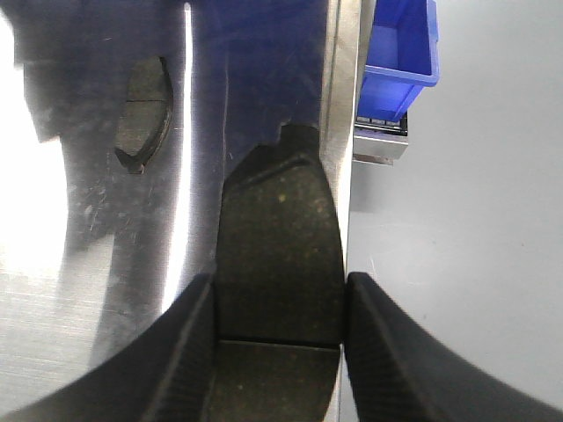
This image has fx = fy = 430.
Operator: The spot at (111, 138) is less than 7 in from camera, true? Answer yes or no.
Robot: No
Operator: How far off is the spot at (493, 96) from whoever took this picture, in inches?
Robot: Maybe 51.2 in.
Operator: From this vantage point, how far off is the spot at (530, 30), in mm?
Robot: It's roughly 1402 mm from the lens.
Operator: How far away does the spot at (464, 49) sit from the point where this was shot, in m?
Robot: The depth is 1.418 m.
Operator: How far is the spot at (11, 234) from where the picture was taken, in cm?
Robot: It's about 31.5 cm away.
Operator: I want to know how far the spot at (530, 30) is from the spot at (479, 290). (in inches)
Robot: That's roughly 34.7 in.
